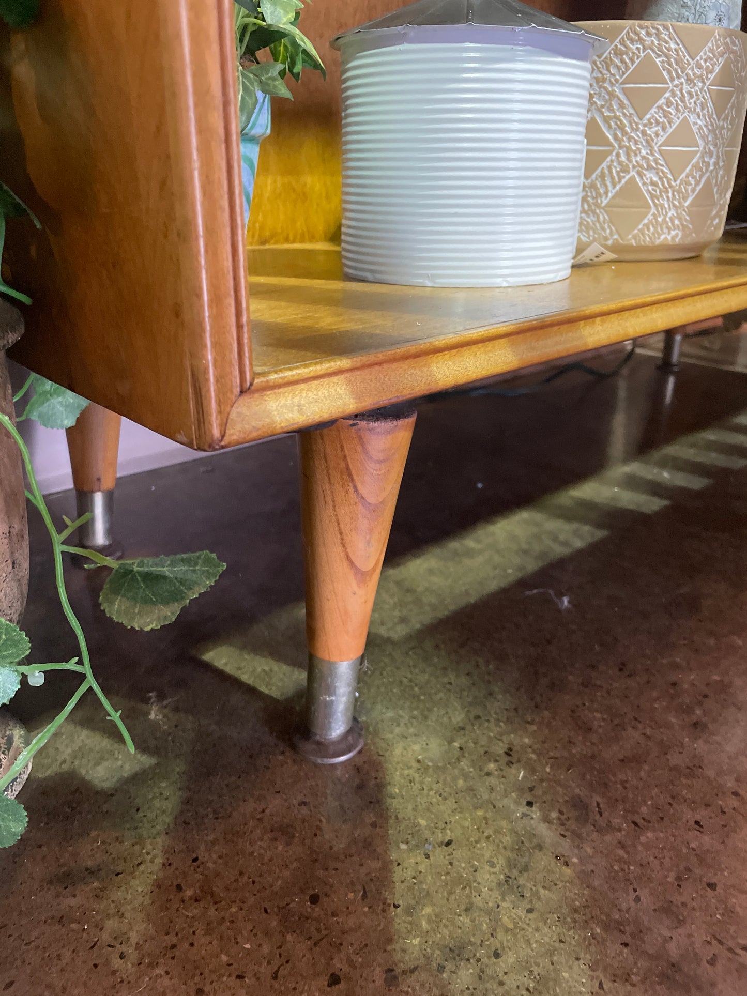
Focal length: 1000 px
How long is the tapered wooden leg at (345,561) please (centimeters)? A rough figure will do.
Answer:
About 16 centimetres.
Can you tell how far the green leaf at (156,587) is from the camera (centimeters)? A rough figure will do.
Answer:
43 centimetres from the camera.
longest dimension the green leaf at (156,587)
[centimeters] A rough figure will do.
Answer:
It comes to about 6 centimetres.
